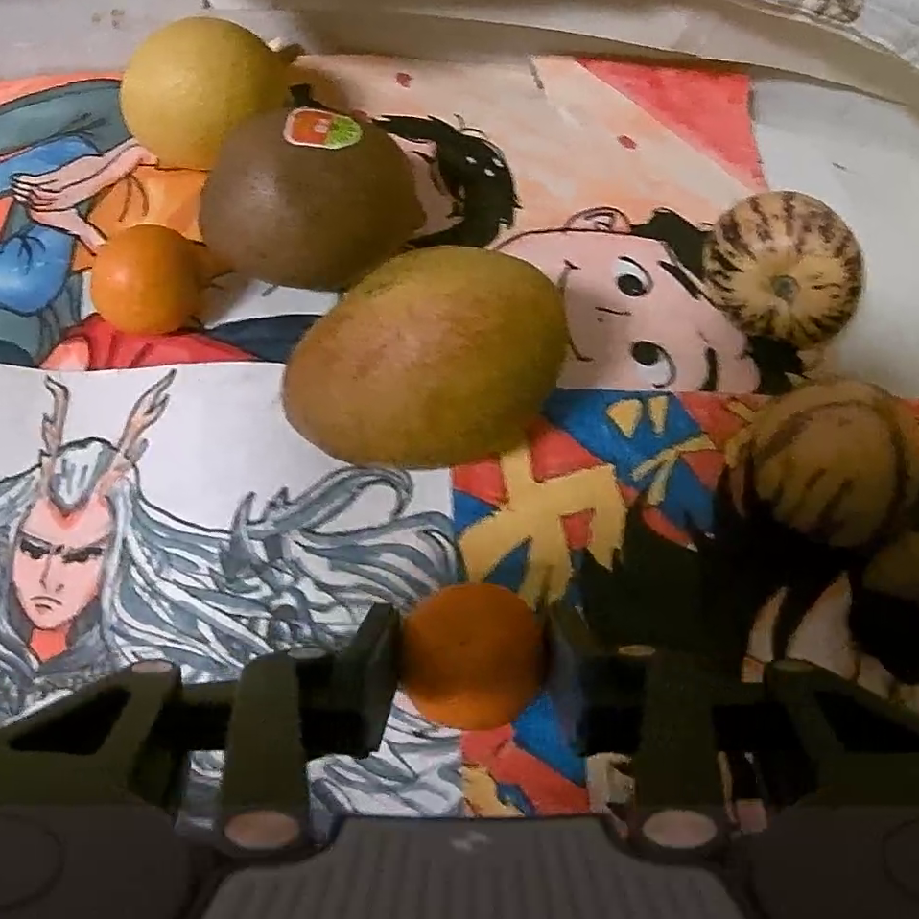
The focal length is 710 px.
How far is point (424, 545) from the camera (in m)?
0.182
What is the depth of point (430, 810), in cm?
15.3
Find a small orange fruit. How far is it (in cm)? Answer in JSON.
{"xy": [475, 653], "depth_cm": 13.9}
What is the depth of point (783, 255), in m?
0.193
